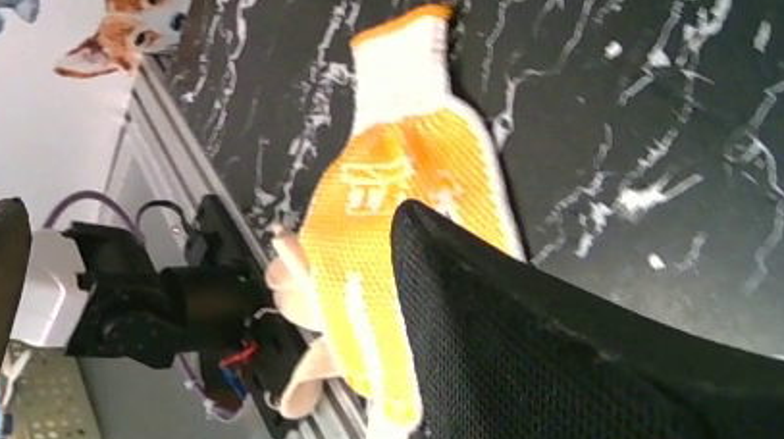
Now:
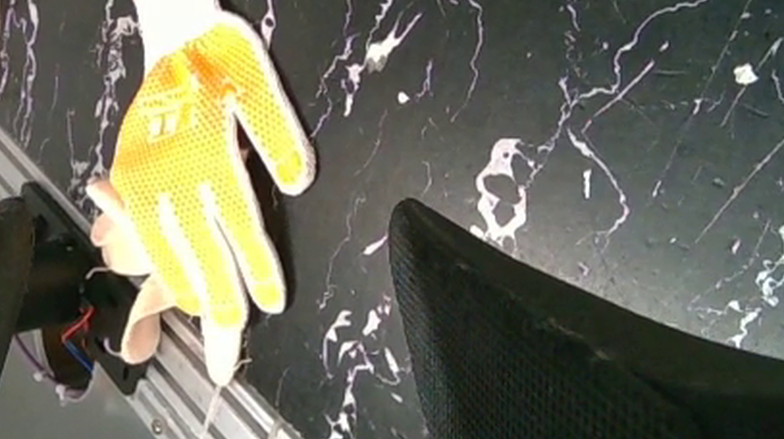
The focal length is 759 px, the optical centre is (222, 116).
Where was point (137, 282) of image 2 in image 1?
[307, 337]
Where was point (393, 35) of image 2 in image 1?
[659, 189]
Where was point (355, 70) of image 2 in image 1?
[601, 210]
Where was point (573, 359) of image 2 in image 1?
on the gripper
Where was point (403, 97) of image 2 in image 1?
[657, 261]
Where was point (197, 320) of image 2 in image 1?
[363, 400]
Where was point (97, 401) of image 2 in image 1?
[244, 429]
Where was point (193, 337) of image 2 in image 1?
[356, 414]
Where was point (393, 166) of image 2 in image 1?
hidden
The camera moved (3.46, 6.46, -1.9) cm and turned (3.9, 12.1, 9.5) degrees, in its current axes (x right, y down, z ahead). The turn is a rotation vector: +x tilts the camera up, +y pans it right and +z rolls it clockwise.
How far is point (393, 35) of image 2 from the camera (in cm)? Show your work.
In image 1: (659, 189)
Lens distortion: small
With the camera's turn undone = (659, 189) rotated by (-3.9, -12.1, -9.5) degrees = (478, 178)
Disparity in y = 178 - 35 = 143 px
Pixels from centre = 178 - 116 = 62 px
Depth = (focal length · move down - pixels from centre · move ahead) / disparity = (759 · 6.46 - 62 · (-1.9)) / 143 = (4903.14 - (-117.8)) / 143 = 5020.94 / 143 = 35.1 cm
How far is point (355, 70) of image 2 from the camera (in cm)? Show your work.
In image 1: (601, 210)
Lens distortion: small
With the camera's turn undone = (601, 210) rotated by (-3.9, -12.1, -9.5) degrees = (433, 206)
Disparity in y = 206 - 70 = 136 px
Pixels from centre = 206 - 116 = 90 px
Depth = (focal length · move down - pixels from centre · move ahead) / disparity = (759 · 6.46 - 90 · (-1.9)) / 136 = (4903.14 - (-171)) / 136 = 5074.14 / 136 = 37.3 cm
